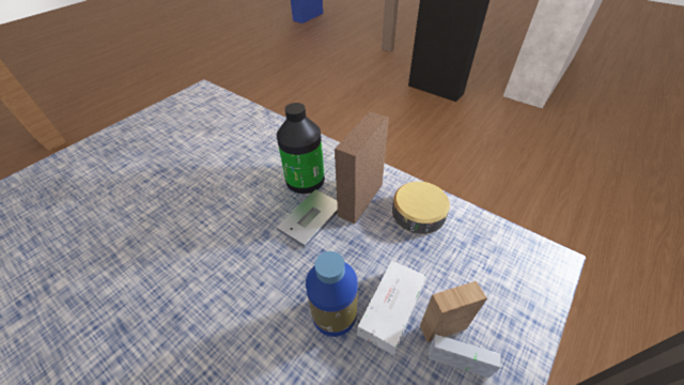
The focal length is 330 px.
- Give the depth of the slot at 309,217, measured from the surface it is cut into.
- 0.8 centimetres.
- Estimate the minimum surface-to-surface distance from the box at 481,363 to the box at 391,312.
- 3.3 centimetres.
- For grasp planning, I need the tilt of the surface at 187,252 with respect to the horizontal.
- 0°.
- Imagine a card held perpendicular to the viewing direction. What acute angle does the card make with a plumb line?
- 47°.
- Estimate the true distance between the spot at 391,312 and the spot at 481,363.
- 10.5 centimetres.
